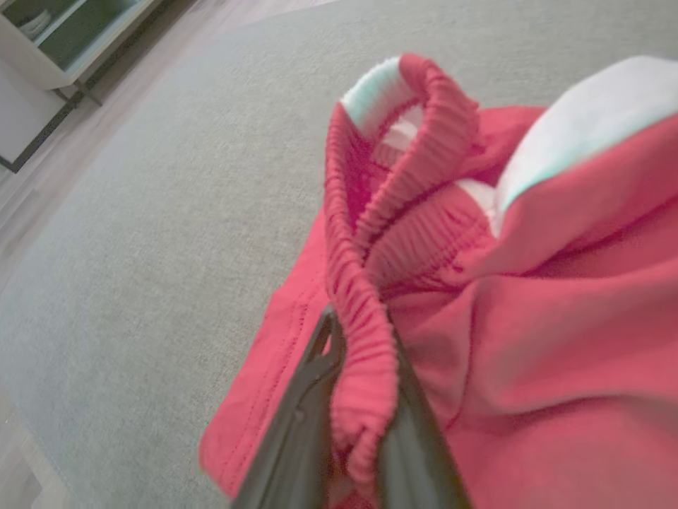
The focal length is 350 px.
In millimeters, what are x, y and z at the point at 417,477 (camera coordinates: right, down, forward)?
(12, 34, 50)

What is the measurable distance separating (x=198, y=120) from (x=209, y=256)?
0.537 feet

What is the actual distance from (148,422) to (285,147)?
178 millimetres

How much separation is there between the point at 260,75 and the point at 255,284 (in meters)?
0.21

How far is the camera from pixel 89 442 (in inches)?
7.87

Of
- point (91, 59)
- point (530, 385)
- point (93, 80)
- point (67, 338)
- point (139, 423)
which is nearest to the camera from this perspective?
point (530, 385)

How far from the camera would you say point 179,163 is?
288 mm

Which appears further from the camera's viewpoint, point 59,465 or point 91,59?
point 91,59

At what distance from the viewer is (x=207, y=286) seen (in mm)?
200

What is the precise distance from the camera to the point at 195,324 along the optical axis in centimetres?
19.1

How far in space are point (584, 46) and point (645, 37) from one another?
0.03 meters

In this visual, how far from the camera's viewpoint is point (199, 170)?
0.876 feet

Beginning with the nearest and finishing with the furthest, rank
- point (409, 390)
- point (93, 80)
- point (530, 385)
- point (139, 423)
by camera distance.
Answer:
point (409, 390) → point (530, 385) → point (139, 423) → point (93, 80)

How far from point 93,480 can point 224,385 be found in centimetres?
11.0

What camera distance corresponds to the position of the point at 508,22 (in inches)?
8.12

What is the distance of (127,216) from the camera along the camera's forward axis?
285 millimetres

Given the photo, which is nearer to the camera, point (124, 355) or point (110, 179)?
point (124, 355)

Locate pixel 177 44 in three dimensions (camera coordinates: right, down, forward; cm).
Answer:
(-78.5, -101.8, 177.6)

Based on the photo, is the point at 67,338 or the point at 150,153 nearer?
the point at 67,338

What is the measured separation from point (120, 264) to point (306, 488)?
10.12 inches

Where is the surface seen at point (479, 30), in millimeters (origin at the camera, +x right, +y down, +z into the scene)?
(84, -134, 214)

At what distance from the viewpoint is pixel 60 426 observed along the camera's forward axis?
0.22m

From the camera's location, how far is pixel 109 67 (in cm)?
205.3
